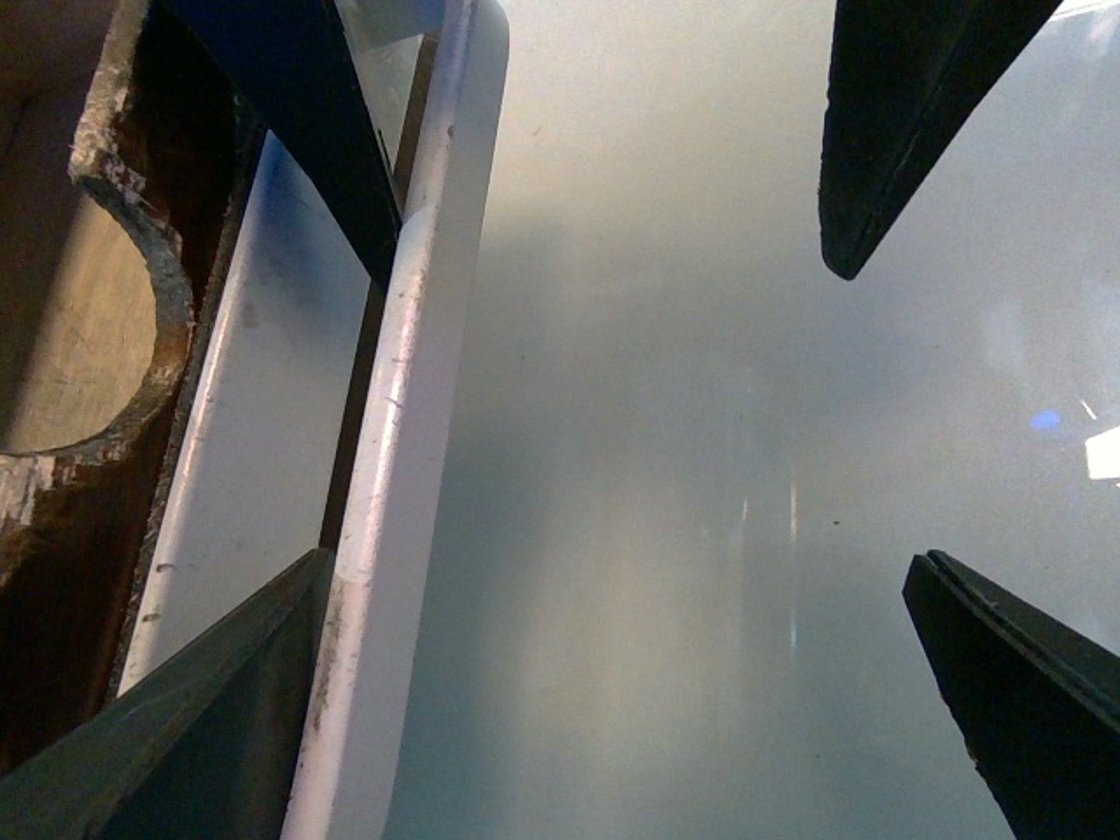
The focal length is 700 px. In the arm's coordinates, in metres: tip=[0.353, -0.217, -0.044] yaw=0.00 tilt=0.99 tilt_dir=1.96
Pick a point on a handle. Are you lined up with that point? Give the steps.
Handle: at (406, 422)
Spot straight below the gripper: (802, 643)
Offset right in the image ≈ -0.020 m
Offset up in the image ≈ 0.018 m
Image right, in the arm's axes = (cos(yaw), sin(yaw)) = (cos(0.00), sin(0.00)) = (1.000, 0.000)
Image up, in the arm's axes = (-sin(yaw), cos(yaw)) = (0.000, 1.000)
Move = offset right * image right + offset up * image up = -0.020 * (1.000, 0.000) + 0.018 * (0.000, 1.000) = (-0.020, 0.018) m
Target = tip + move = (0.353, -0.217) + (-0.020, 0.018) = (0.333, -0.199) m
Distance to move = sqrt((-0.020)^2 + 0.018^2) = 0.027 m
Lined up (within 0.02 m)? 0.027 >= 0.02, so no
